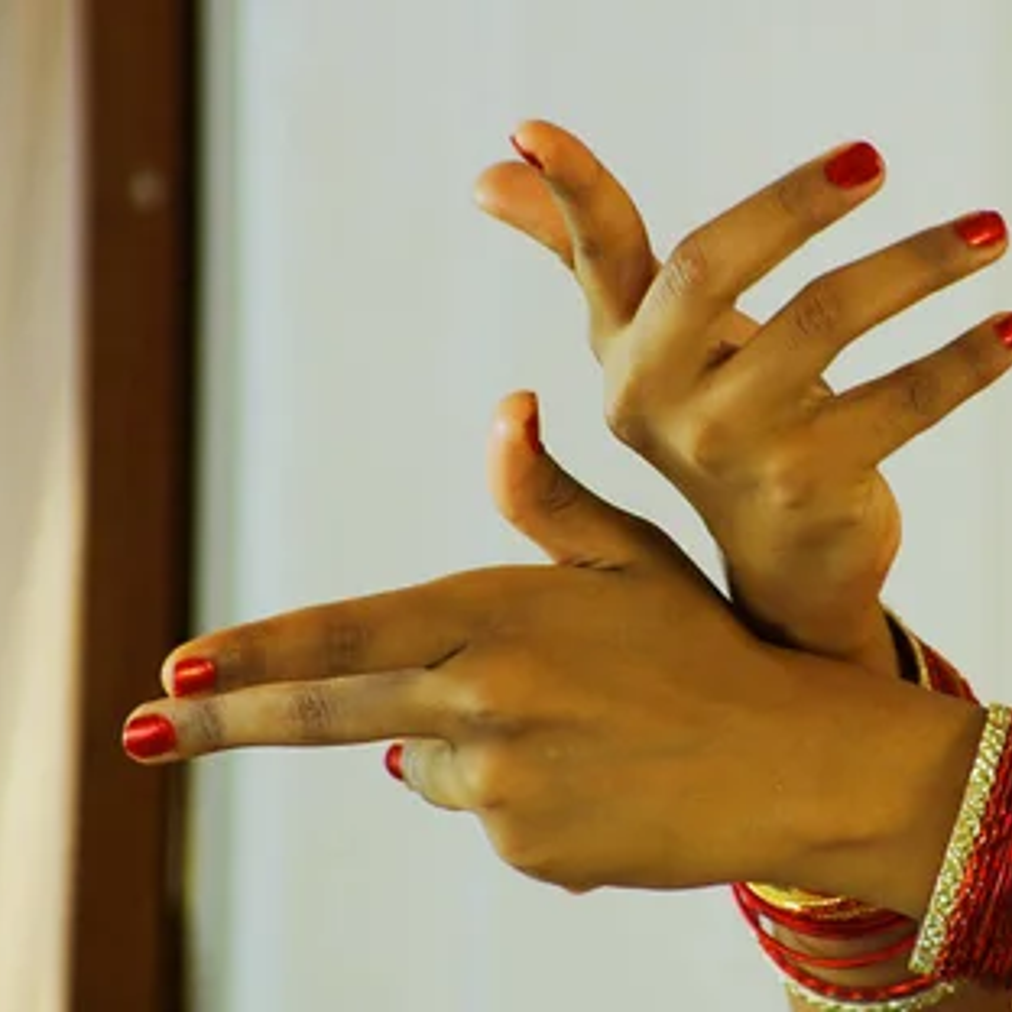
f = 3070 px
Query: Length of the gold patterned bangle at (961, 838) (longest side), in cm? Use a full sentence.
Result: Measured end to end, the gold patterned bangle at (961, 838) is approximately 6.1 centimetres.
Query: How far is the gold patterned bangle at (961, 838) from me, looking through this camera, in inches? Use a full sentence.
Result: Relative to the camera, the gold patterned bangle at (961, 838) sits at a depth of 26.6 inches.
